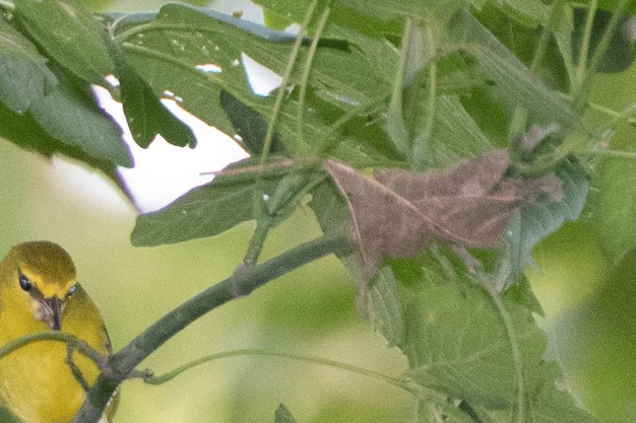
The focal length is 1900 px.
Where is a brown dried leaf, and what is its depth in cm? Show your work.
Pixel: (434, 206)
Opposite edges: (352, 216), (559, 189)
Span in the image = √((559 - 352)² + (216 - 189)²) = 209 px
Actual span ≈ 6.5 cm
Distance from the camera = focal length × actual span / span in the image = 1900 × 6.5 / 209 = 59.1 cm
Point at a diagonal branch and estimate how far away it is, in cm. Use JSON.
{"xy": [139, 354], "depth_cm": 63.3}
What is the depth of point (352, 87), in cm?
80.0
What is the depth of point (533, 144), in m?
0.598
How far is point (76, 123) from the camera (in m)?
0.940
